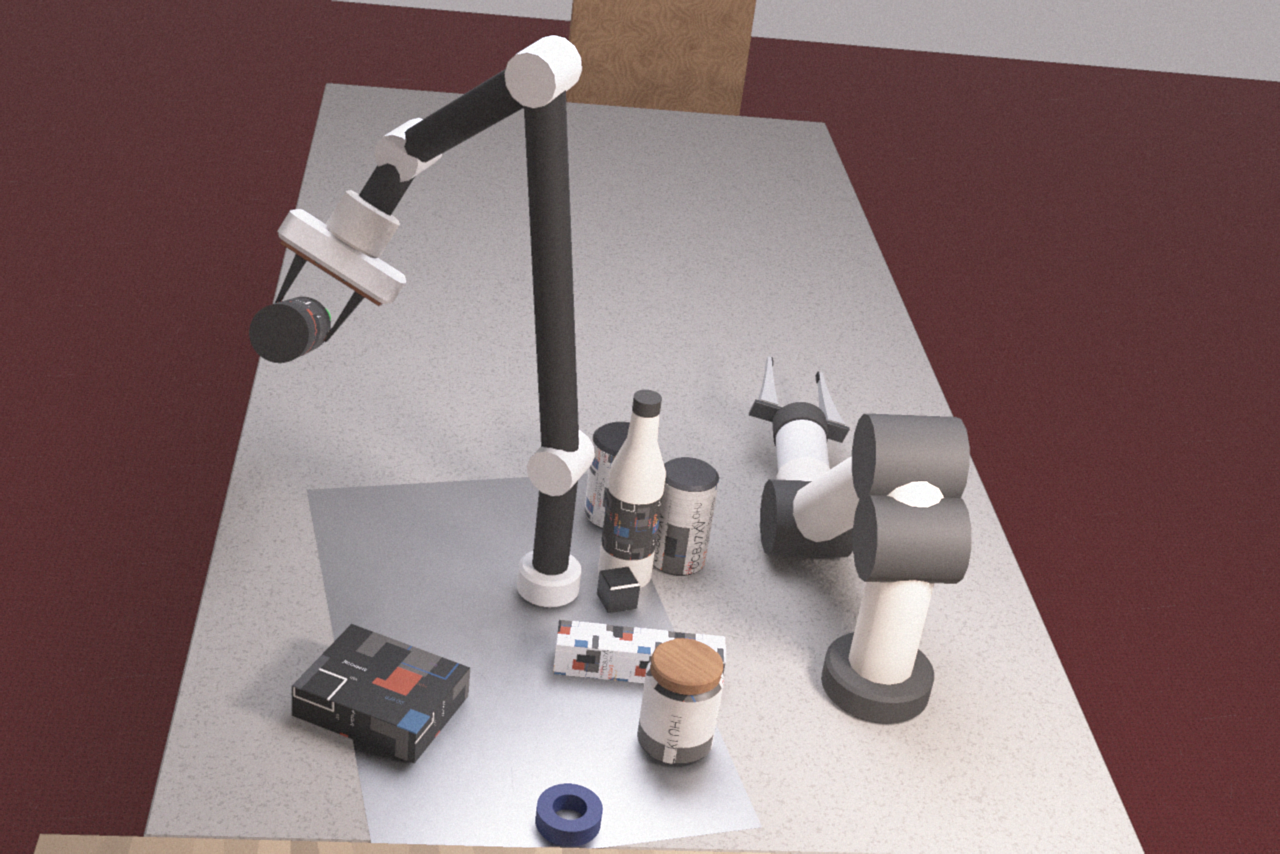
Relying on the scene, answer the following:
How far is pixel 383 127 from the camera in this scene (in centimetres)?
287.9

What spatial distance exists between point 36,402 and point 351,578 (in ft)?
6.38

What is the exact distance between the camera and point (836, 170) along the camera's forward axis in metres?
2.94

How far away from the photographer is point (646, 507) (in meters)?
1.79

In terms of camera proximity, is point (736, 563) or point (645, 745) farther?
point (736, 563)

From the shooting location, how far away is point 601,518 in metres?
1.93

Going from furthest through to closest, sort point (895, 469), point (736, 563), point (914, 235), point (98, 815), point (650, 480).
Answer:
point (914, 235) → point (98, 815) → point (736, 563) → point (650, 480) → point (895, 469)

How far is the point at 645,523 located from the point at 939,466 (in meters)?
0.34

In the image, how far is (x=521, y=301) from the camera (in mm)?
2393

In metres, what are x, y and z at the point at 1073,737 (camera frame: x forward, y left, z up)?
(1.716, -0.446, -0.319)

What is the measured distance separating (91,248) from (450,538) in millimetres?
2544

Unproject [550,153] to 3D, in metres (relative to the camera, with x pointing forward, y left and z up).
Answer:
(1.558, 0.083, 0.255)

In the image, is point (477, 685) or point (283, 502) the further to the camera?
point (283, 502)

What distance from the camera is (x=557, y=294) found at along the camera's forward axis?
1.63m

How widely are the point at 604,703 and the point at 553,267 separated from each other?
0.44 meters

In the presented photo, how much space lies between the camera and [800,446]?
6.461ft

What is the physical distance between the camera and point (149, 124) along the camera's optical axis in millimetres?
4774
